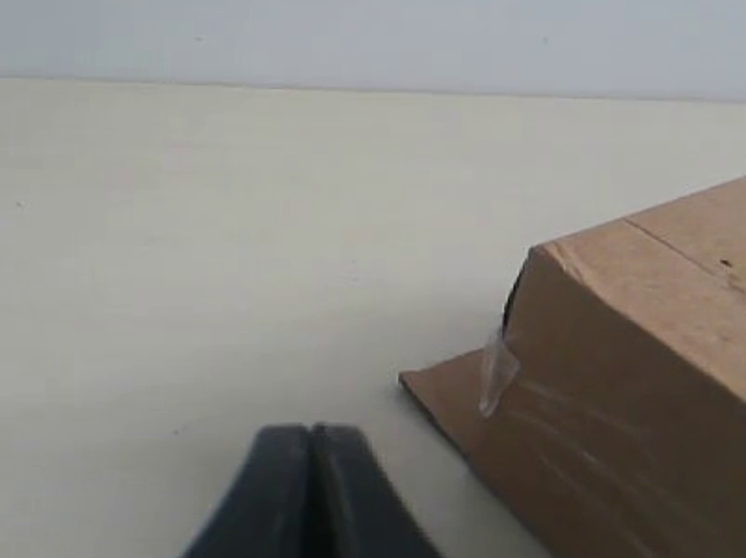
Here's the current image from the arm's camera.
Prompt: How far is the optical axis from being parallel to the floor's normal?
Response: approx. 55 deg

